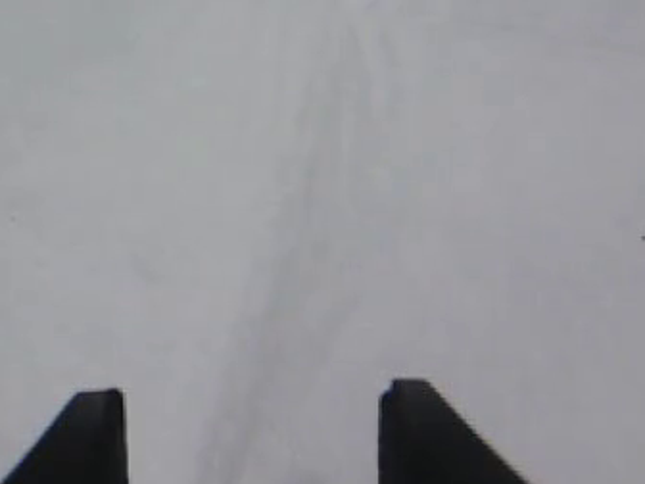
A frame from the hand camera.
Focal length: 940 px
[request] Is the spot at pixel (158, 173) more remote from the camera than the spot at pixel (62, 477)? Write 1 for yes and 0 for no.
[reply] 1
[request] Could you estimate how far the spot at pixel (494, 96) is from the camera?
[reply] 30.0 centimetres
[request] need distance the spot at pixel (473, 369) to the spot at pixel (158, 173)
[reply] 9.9 centimetres
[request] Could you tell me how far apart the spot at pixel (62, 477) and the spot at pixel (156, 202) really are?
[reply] 16.9 centimetres
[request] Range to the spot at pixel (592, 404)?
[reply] 24.2 centimetres
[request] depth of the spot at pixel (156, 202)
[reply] 25.6 centimetres
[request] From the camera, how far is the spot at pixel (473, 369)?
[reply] 24.3 centimetres
